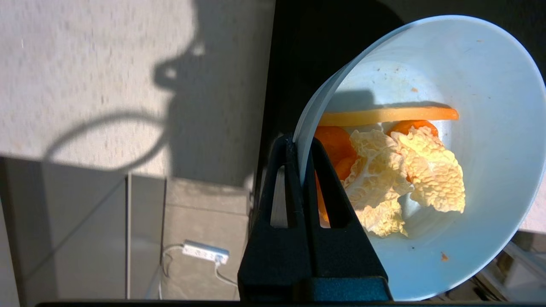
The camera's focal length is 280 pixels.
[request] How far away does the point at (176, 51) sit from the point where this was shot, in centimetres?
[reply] Roughly 22.0 cm.
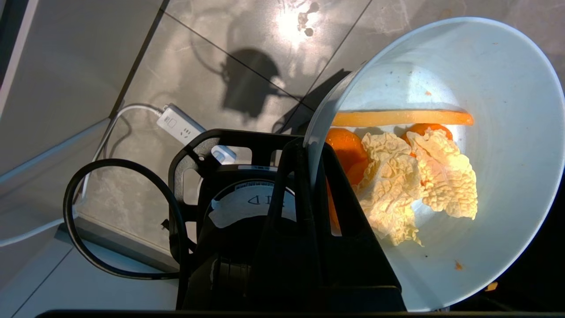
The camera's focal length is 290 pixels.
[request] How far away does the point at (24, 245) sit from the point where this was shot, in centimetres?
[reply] Roughly 54.4 cm.
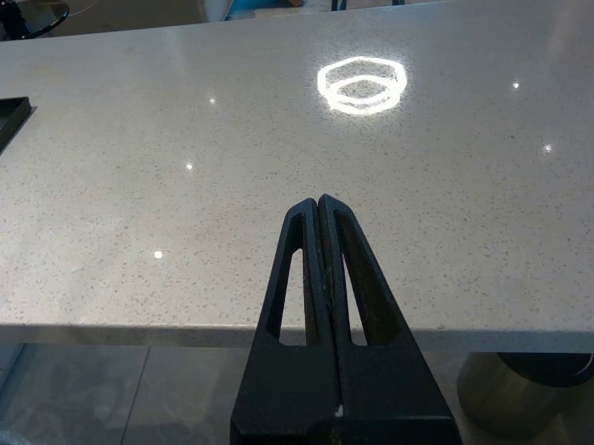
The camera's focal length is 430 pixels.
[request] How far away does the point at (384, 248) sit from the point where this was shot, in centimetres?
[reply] Roughly 37.3 cm.
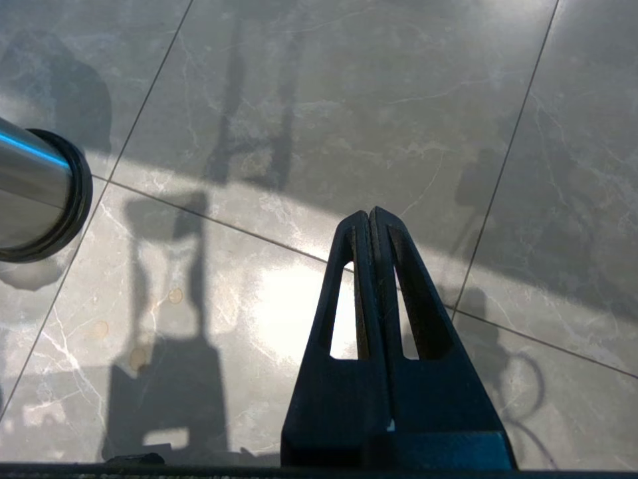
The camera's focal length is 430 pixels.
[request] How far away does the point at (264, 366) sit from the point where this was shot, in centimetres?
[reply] Roughly 63.1 cm.
